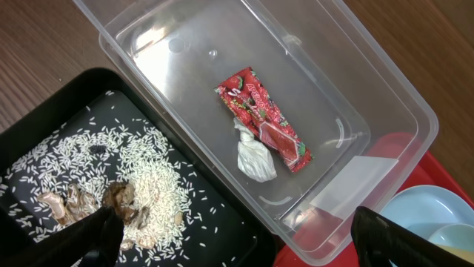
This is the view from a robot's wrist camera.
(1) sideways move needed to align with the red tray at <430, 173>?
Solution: Around 26.7 centimeters to the right.
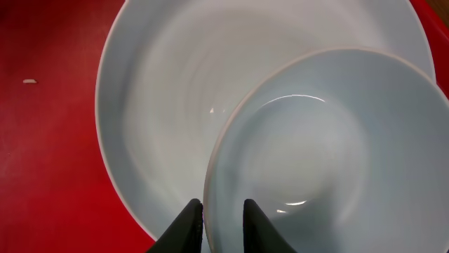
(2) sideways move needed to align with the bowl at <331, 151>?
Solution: Around 6.3 centimeters to the right.
